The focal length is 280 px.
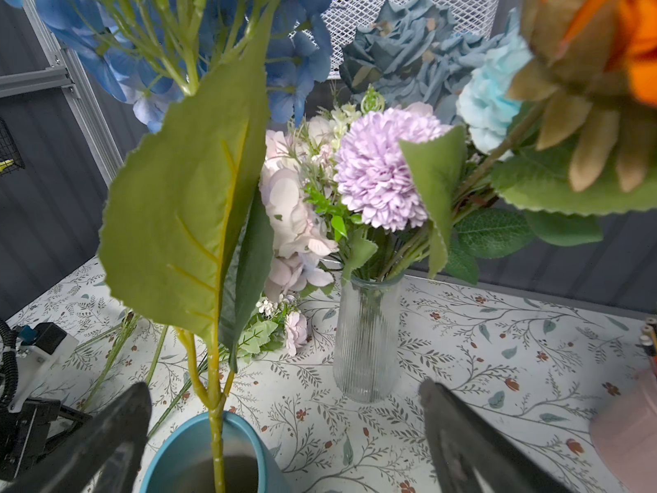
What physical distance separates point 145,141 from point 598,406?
55.3 centimetres

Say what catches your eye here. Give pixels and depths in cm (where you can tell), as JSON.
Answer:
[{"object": "glass vase", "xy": [368, 336]}, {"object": "lilac bloom", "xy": [377, 165], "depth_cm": 14.0}]

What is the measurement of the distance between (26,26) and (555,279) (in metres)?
1.123

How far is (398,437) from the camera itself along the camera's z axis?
36.2 cm

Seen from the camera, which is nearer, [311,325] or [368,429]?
[368,429]

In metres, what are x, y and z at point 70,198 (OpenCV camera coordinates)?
(-0.646, -0.112, 0.605)

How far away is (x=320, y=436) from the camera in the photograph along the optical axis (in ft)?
1.171

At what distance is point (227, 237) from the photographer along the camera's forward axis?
116 mm

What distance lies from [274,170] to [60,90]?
760 millimetres

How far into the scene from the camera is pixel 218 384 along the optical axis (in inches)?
5.56

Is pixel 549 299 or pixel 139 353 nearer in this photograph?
pixel 139 353

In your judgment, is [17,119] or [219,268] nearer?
[219,268]

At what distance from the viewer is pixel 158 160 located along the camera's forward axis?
0.080 m

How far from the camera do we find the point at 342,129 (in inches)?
8.05

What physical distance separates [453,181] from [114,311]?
0.623 meters

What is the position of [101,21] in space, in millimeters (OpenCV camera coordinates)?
(-114, -106, 122)

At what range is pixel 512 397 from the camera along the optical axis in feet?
1.333

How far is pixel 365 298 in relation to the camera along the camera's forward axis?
0.998 ft
